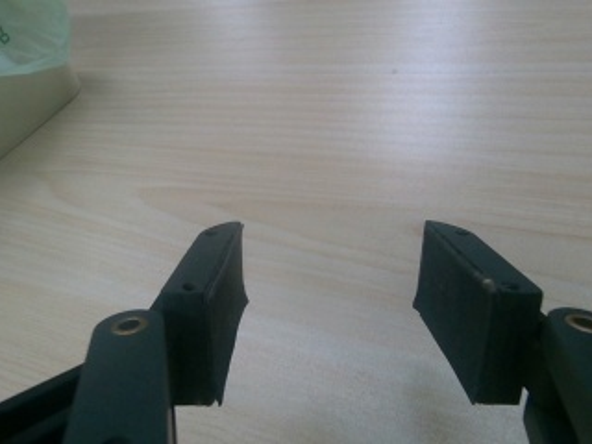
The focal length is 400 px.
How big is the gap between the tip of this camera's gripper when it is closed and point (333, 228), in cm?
6.4

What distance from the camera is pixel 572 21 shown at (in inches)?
9.43

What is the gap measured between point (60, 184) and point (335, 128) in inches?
6.54

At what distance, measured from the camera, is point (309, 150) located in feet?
0.694

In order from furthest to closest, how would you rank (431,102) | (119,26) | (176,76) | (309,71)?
(119,26) → (176,76) → (309,71) → (431,102)

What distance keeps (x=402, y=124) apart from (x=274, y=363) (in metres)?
0.137

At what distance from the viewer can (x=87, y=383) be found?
0.054 metres

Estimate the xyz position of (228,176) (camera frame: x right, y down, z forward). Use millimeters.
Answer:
(-35, -24, 211)

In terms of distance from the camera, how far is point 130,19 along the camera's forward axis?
391mm

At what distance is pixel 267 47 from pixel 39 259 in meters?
0.206

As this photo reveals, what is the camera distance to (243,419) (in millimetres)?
132

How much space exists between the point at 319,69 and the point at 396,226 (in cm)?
13.9

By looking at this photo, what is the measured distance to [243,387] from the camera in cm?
13.9

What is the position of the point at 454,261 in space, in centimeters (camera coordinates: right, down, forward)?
(3.3, 0.8, 8.4)

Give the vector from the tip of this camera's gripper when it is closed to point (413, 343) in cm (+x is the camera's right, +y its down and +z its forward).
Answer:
(3.2, 3.3, 2.5)

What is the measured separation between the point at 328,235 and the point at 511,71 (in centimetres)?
14.6

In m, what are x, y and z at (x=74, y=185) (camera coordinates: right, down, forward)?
(-0.130, -0.021, 0.234)

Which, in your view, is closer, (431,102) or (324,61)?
(431,102)

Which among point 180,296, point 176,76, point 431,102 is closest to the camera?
point 180,296

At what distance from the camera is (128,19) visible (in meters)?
0.393

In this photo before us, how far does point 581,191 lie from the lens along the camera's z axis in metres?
0.163

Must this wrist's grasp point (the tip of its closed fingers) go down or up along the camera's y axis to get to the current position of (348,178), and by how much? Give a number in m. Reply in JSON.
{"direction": "up", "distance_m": 0.030}

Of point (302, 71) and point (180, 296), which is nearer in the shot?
point (180, 296)

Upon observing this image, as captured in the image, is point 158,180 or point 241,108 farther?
point 241,108

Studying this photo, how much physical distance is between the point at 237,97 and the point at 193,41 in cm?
10.4

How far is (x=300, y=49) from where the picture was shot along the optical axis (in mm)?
284

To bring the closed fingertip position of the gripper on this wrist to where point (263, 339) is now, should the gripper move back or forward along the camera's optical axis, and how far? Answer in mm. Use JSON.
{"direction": "forward", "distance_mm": 36}
